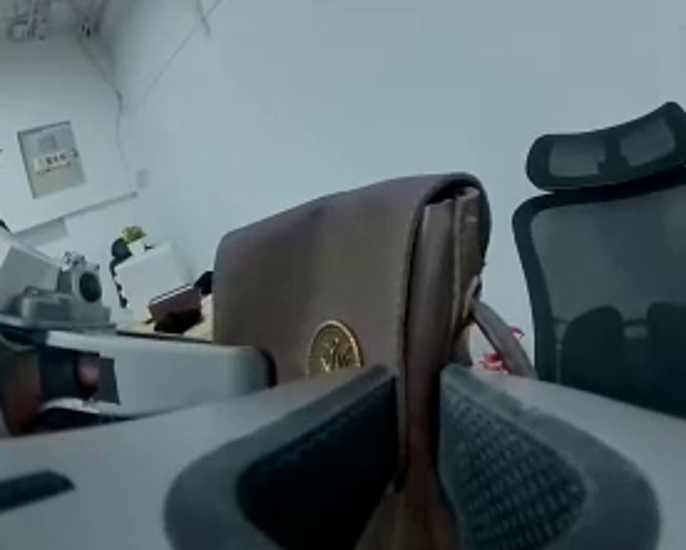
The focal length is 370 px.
**The spot at x=515, y=73 — depth?**
2.9 ft

**Check which of the spot at x=128, y=88 and the spot at x=331, y=332 is farther from the camera.**
the spot at x=128, y=88

**In terms of distance to the camera, which is greater: the spot at x=132, y=177 or the spot at x=513, y=461?**
the spot at x=132, y=177

**I want to know how far the spot at x=513, y=461 is from the spot at x=145, y=215.**
12.3 ft

**How far away does the spot at x=145, y=215 sit from the point where this was shot?**
10.9 ft

**Need depth of the spot at x=88, y=237 from the camera.**
9.8 ft

